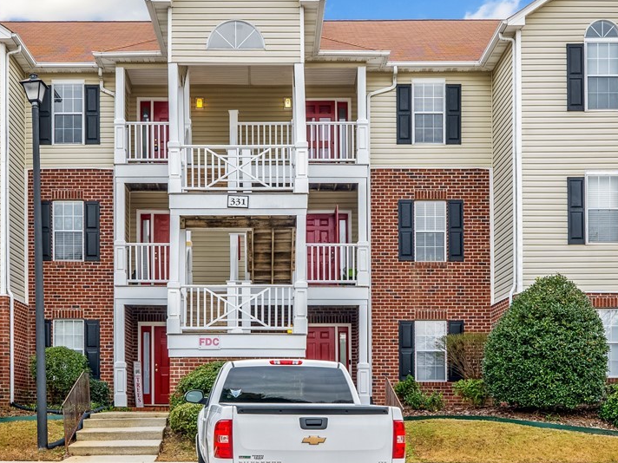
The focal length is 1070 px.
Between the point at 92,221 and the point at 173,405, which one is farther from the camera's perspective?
the point at 92,221

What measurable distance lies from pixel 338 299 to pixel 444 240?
132 inches

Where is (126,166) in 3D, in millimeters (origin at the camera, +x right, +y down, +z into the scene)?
(-4034, -1447, 23702)

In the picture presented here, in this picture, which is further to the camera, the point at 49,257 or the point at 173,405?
the point at 49,257

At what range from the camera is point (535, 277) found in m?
22.9

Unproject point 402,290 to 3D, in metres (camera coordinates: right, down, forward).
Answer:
(2.18, 1.39, 25.09)

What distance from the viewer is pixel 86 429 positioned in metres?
20.2

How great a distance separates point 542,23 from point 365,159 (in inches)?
191

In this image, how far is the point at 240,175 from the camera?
23.5m

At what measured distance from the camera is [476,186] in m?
25.4

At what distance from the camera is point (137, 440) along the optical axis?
19.4m

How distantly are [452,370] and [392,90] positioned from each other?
6.70 meters

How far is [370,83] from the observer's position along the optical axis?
2540cm

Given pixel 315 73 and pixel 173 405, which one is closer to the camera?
pixel 173 405

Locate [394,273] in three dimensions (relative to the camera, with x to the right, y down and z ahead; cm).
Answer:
(200, 99, 2517)

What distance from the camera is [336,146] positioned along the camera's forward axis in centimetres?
2453

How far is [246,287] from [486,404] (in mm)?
5626

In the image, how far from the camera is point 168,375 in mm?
25029

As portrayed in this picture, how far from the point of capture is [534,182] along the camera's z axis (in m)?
23.2

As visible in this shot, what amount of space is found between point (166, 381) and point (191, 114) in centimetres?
647

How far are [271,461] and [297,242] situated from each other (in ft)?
38.7
